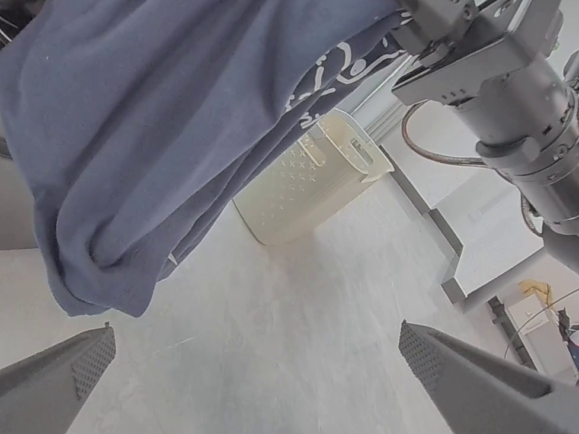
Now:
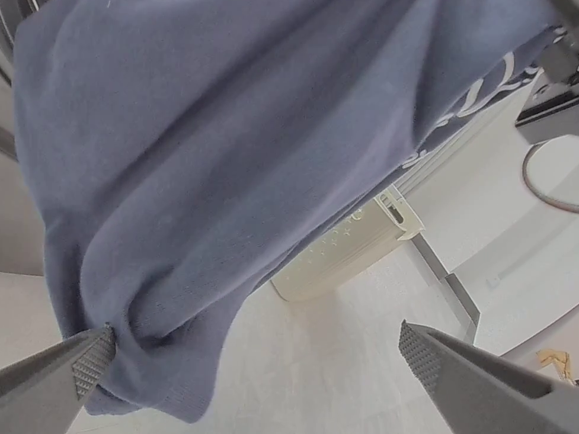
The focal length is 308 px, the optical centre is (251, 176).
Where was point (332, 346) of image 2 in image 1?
[311, 283]
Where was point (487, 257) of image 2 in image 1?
[468, 192]
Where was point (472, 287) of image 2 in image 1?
[454, 221]
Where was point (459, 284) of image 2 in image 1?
[442, 219]
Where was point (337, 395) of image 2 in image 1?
[317, 327]
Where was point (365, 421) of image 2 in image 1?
[346, 350]
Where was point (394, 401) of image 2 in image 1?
[374, 331]
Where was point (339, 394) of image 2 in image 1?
[319, 326]
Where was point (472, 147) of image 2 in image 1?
hidden
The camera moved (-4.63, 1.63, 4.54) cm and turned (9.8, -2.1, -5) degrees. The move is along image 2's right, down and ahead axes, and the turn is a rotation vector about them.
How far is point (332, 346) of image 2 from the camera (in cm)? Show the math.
Match in image 1: (311, 283)
Lens distortion: too large to triangulate
Depth by eye ≈ 75.0 cm
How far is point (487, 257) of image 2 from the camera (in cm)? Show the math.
Match in image 1: (468, 192)
Lens distortion: too large to triangulate
Depth by eye ≈ 203.3 cm
